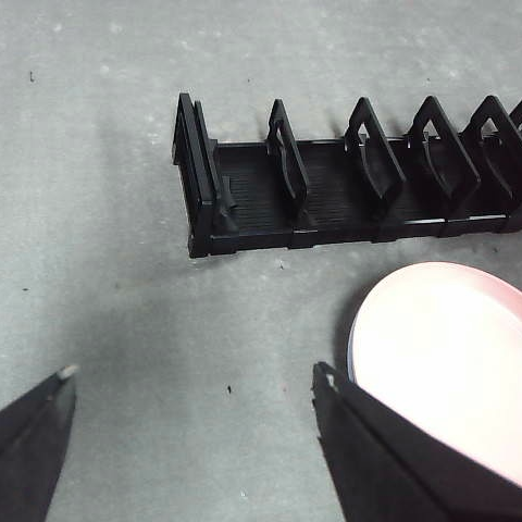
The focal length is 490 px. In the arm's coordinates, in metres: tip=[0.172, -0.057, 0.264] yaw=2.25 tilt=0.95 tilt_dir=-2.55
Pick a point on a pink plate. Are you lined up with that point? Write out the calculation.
Pink plate: pixel (448, 364)
Going straight down, the gripper lands at: (155, 514)
Offset right in the image ≈ 0.232 m
Offset up in the image ≈ 0.109 m
Image right, in the arm's axes = (cos(yaw), sin(yaw)) = (cos(2.25), sin(2.25)) = (-0.628, 0.778)
Image up, in the arm's axes = (-sin(yaw), cos(yaw)) = (-0.778, -0.628)
Move = offset right × image right + offset up × image up = 0.232 × (-0.628, 0.778) + 0.109 × (-0.778, -0.628) = (-0.230, 0.112) m
Target = tip + move = (0.172, -0.057) + (-0.230, 0.112) = (-0.058, 0.055) m
Distance to move = √((-0.230)² + 0.112²) = 0.256 m
Lined up (within 0.02 m)? 0.256 ≥ 0.02, so no
